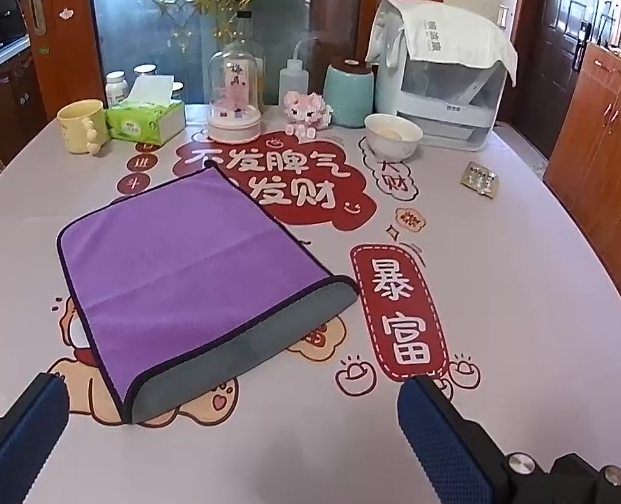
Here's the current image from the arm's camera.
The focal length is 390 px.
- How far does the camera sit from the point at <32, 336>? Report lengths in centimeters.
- 36.0 cm.
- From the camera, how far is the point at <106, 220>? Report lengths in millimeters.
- 510 mm.
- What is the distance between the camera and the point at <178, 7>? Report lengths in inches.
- 28.7 in.
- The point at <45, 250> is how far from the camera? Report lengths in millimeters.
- 459 mm.
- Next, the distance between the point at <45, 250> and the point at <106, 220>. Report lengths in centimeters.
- 10.1 cm.
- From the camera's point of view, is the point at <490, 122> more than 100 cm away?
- No.
